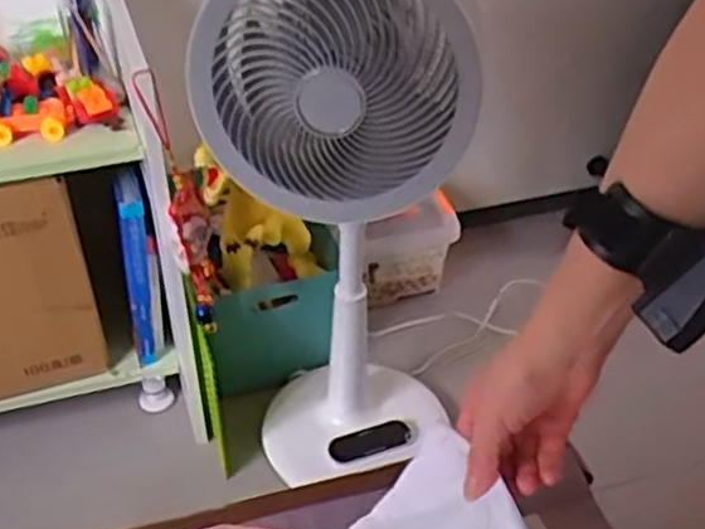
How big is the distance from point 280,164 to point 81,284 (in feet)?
1.43

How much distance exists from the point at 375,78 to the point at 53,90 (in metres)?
0.49

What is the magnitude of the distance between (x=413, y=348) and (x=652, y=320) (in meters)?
1.07

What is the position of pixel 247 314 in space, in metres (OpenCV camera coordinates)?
(-0.163, 0.081, 1.293)

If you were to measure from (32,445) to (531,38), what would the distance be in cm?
111.5

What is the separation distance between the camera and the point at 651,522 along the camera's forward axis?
3.986 ft

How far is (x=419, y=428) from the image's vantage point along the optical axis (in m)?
1.28

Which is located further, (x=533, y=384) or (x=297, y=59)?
(x=297, y=59)

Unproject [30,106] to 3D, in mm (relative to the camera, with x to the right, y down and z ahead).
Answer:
(-403, -192, 1075)

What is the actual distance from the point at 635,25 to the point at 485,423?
53.30 inches

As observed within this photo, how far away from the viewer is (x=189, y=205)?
1021mm

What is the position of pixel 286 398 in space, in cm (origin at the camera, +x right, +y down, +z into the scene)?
(-10.8, 22.0, 134.3)

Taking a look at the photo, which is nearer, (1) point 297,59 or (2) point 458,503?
(2) point 458,503

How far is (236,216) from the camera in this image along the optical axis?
1.14 m

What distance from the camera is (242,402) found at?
1.35m

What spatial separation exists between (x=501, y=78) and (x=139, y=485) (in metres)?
0.97

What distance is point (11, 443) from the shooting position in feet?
4.23

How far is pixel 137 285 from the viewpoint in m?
1.21

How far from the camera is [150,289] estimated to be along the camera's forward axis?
48.13 inches

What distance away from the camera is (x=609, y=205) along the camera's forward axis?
47.3 centimetres
